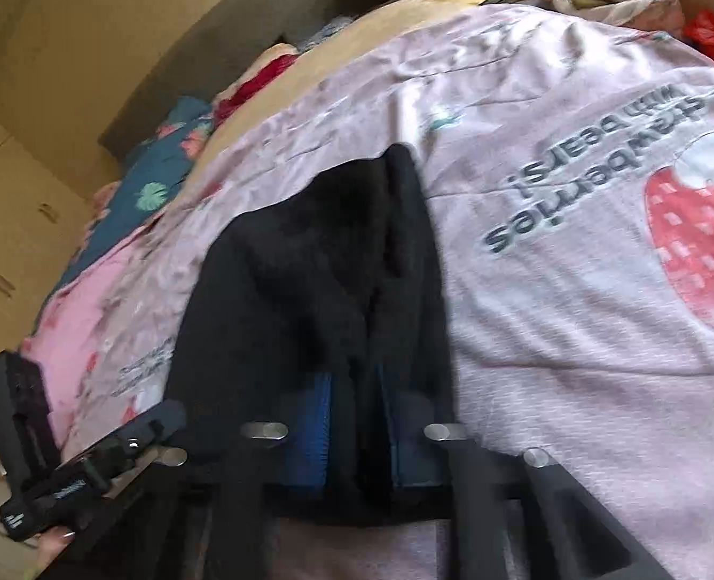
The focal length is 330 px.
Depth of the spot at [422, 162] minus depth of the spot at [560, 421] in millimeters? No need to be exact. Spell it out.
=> one hundred forty-two millimetres
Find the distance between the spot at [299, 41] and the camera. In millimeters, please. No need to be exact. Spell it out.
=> one thousand four hundred eighteen millimetres
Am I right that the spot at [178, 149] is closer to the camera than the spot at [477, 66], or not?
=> nope
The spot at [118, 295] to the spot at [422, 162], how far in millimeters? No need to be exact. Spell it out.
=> seven hundred fifty-two millimetres
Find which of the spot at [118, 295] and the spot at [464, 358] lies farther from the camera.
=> the spot at [118, 295]
